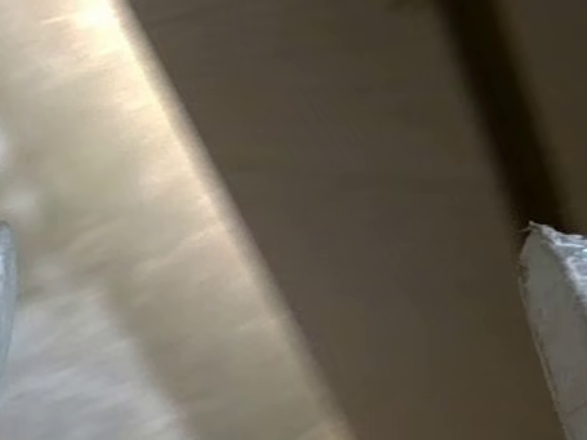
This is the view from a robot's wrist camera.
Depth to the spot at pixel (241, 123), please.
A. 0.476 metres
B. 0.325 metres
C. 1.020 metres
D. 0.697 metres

A

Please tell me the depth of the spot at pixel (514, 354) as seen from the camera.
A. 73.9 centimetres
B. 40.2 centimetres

B

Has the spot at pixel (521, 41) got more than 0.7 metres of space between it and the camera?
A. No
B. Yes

A

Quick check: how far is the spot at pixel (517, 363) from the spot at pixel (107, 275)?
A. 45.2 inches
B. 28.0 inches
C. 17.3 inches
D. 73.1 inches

C

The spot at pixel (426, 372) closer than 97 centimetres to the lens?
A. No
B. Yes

B

